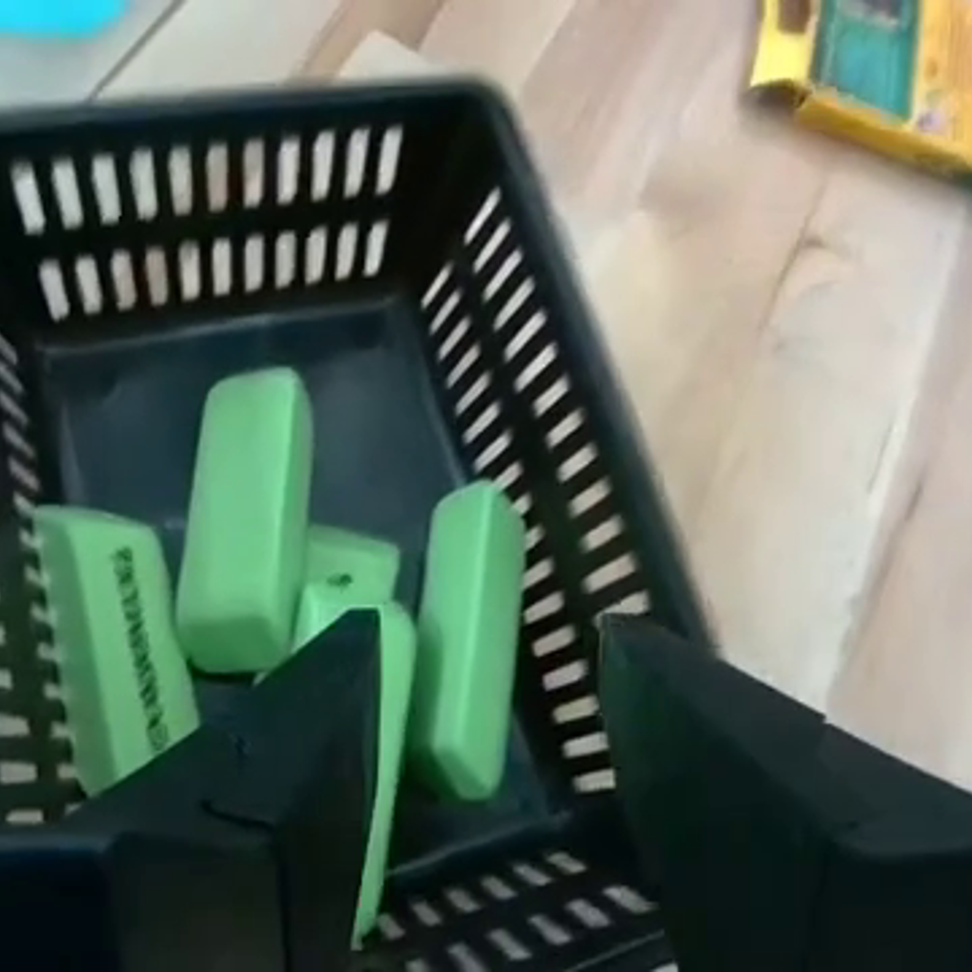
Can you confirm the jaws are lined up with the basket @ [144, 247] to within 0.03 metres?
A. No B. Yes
A. No
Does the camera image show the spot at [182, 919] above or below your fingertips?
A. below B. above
A. below
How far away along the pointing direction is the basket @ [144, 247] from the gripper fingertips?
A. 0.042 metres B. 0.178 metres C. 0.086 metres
C. 0.086 metres
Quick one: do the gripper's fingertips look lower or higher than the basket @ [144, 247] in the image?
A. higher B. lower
B. lower
